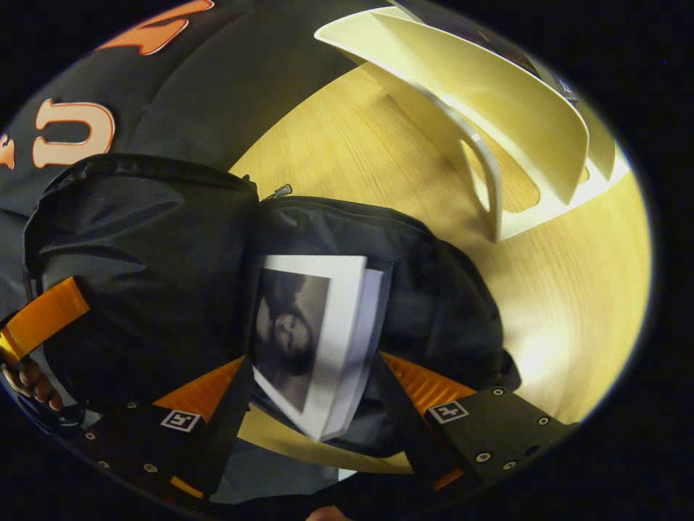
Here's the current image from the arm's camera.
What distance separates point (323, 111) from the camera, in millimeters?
Around 352 millimeters.
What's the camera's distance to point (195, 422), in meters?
0.051 meters or so.
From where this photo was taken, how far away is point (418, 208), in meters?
Its depth is about 0.223 meters.
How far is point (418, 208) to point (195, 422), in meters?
Straight line: 0.248 meters.
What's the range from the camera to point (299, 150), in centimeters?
36.0 centimeters or so.
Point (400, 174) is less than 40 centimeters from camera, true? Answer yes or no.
yes
